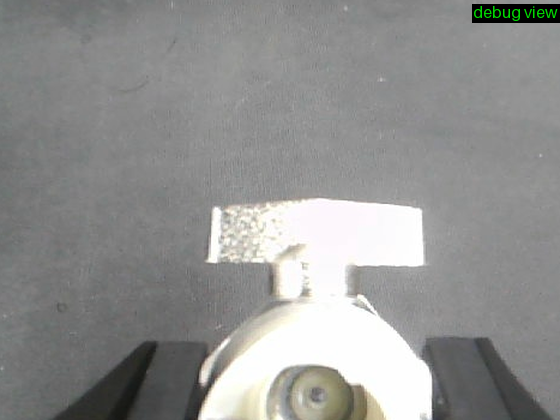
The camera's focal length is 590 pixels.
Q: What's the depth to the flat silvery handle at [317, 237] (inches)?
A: 4.6 inches
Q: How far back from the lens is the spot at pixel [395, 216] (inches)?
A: 4.9 inches
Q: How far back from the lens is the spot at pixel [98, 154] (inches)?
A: 22.8 inches
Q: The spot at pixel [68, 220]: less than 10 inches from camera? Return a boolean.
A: False
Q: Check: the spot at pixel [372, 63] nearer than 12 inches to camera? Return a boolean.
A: False
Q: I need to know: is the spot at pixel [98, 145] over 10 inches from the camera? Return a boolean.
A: True
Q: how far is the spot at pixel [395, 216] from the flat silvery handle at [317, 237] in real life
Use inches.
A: 0.8 inches
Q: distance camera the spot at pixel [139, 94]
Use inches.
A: 24.5 inches
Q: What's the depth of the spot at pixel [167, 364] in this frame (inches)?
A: 4.2 inches
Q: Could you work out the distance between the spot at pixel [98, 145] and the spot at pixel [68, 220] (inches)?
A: 3.4 inches
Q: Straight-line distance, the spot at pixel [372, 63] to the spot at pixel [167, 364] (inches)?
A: 22.3 inches
